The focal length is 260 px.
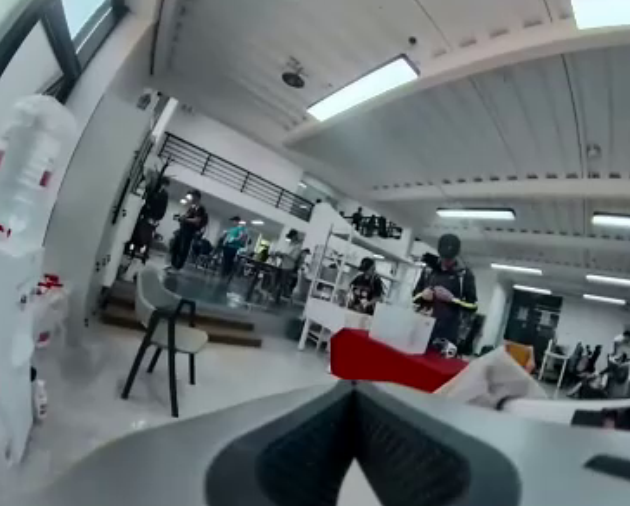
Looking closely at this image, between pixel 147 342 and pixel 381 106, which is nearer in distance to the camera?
pixel 147 342

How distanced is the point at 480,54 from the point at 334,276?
345.6 cm

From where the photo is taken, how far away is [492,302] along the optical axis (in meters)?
4.890

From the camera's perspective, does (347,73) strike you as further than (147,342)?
Yes

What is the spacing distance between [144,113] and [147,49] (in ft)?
3.047

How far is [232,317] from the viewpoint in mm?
3320

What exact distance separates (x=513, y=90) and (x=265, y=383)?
3273 mm

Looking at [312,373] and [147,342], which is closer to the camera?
[147,342]

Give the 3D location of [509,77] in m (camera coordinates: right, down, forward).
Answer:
(1.428, -1.365, 1.425)

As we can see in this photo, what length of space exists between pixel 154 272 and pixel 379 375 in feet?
5.203

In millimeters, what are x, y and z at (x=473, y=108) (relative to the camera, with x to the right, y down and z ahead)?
(1392, -1332, 1913)

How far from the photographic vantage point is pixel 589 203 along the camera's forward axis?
2.262 meters

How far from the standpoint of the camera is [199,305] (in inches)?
125.61

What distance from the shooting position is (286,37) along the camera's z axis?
1890 millimetres

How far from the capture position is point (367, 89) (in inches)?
69.11

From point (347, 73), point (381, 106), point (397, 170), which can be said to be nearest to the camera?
point (347, 73)

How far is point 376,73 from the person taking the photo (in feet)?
5.171

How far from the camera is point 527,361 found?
347.2 cm

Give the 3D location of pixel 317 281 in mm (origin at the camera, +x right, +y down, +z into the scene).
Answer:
(36, 466, 4241)

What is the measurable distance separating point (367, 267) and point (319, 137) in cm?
195.1

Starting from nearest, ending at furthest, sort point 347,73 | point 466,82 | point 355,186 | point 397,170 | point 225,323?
point 466,82 → point 347,73 → point 225,323 → point 397,170 → point 355,186

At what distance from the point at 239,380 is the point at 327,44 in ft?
9.657

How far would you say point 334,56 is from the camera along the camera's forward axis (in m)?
1.949
